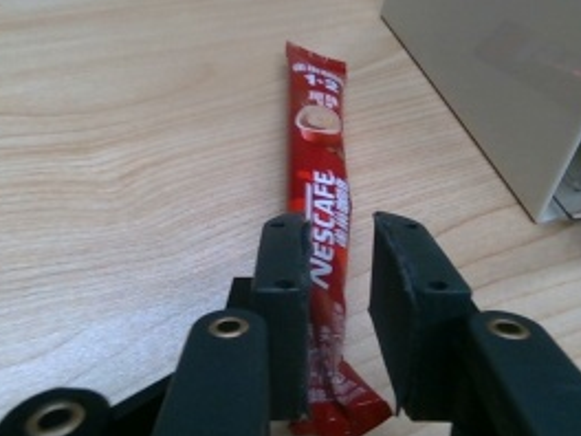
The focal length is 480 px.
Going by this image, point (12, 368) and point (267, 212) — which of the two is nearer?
point (12, 368)

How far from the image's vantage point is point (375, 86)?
0.20m

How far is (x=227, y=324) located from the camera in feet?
0.23

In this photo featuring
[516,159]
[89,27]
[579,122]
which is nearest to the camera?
[579,122]

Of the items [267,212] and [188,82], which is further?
[188,82]

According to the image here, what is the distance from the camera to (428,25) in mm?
197

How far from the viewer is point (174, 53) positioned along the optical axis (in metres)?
0.19

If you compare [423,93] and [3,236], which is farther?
[423,93]

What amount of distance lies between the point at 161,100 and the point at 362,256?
0.309ft

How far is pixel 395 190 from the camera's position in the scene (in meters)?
0.17

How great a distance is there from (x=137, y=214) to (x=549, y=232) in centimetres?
13.9

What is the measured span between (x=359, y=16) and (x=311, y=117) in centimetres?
9.0

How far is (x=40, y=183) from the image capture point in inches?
5.90

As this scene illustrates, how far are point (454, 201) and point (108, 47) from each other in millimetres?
145

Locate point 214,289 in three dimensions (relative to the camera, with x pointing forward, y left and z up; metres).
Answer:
(0.138, 0.022, -0.021)

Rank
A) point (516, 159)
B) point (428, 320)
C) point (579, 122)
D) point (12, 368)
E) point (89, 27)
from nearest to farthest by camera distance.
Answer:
point (428, 320) < point (12, 368) < point (579, 122) < point (516, 159) < point (89, 27)

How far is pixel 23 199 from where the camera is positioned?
14.6 centimetres

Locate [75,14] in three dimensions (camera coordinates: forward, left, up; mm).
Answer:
(199, 89, 84)

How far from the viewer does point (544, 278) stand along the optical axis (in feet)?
0.51

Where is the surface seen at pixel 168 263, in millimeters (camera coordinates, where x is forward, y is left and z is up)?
(140, 36, -13)

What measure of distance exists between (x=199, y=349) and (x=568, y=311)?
132 mm

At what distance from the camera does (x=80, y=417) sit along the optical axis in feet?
0.18

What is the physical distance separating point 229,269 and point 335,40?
123 mm
